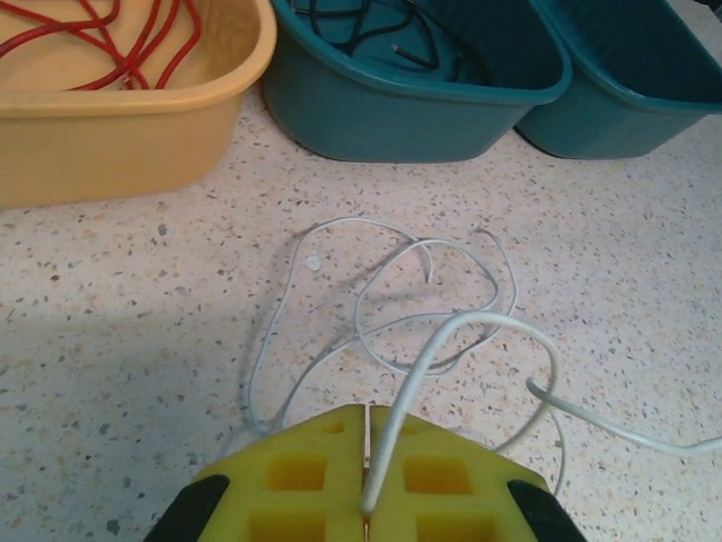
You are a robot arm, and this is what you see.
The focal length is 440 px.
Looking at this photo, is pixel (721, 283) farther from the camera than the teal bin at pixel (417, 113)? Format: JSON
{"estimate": true}
